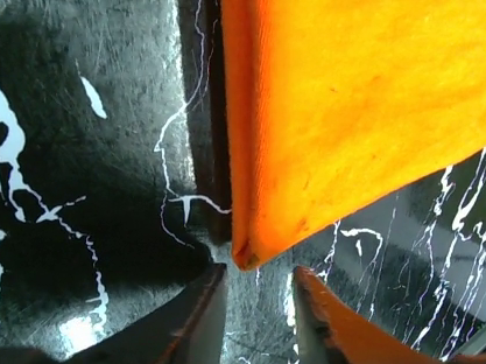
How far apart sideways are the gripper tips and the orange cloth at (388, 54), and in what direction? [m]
0.041 m to the right.

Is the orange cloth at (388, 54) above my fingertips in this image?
Yes.

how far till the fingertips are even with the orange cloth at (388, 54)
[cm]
4.8 cm.

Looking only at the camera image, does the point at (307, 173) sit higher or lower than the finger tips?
Higher.

